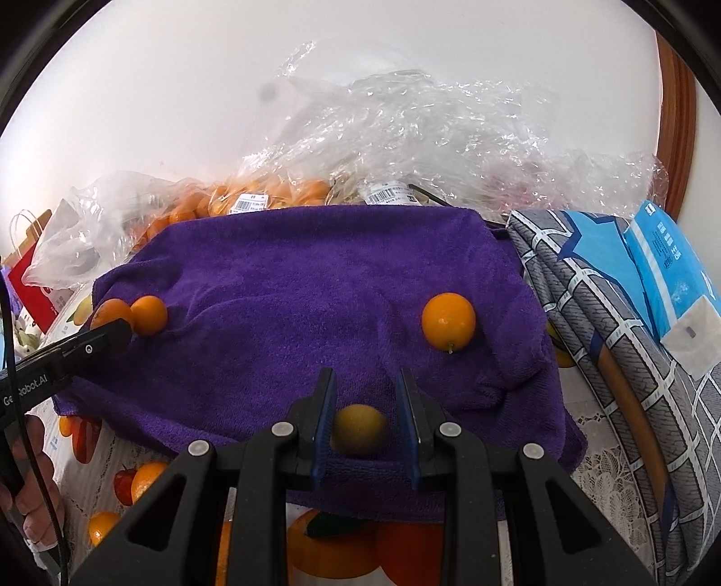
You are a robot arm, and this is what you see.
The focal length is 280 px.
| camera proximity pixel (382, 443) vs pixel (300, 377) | pixel (382, 443) |
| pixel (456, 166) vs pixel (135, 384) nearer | pixel (135, 384) |
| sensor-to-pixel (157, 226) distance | 27.2 cm |
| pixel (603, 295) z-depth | 11.8 cm |
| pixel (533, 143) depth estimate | 24.7 cm |
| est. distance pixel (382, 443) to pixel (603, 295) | 14.8 cm |
